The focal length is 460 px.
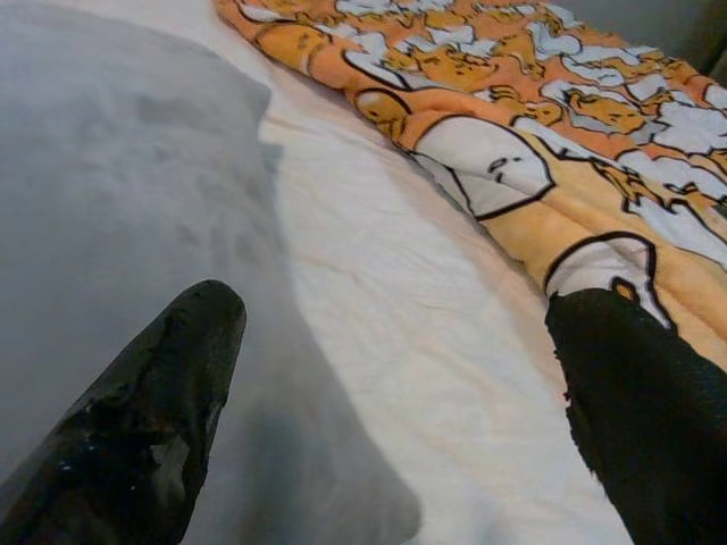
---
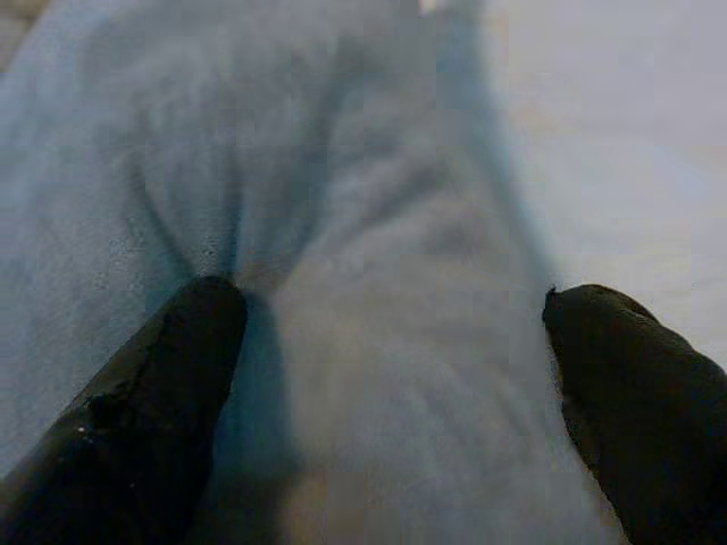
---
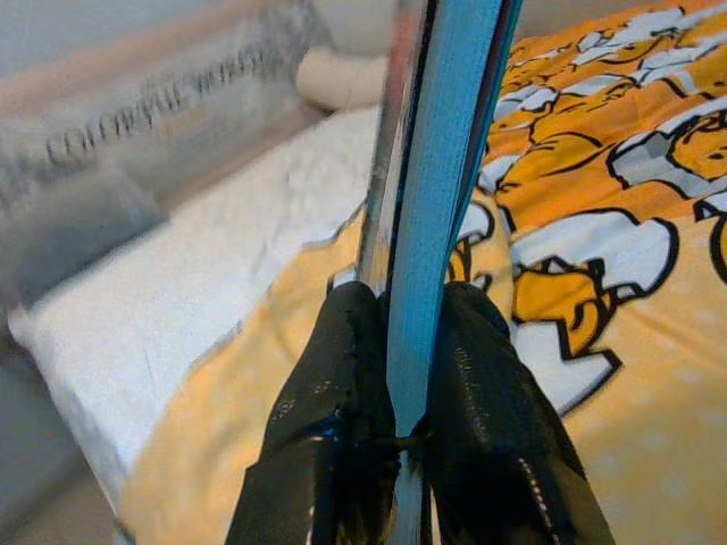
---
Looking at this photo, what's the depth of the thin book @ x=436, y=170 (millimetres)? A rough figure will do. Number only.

68

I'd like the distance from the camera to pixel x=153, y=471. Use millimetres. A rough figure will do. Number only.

297

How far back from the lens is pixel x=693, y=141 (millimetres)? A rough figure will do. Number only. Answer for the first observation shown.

618

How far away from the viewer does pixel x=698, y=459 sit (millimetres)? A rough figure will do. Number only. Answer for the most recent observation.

190

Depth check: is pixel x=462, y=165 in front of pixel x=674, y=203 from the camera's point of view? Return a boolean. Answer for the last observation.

True

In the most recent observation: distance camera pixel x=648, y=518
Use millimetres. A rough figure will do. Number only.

181

